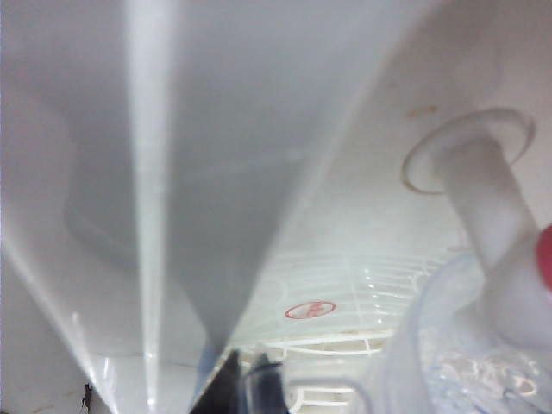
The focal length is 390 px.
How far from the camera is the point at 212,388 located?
3.22 inches

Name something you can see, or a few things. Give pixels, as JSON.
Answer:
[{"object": "white drip grid", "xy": [345, 302]}, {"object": "white outlet pipe", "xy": [486, 207]}]

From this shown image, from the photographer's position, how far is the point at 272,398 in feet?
0.26
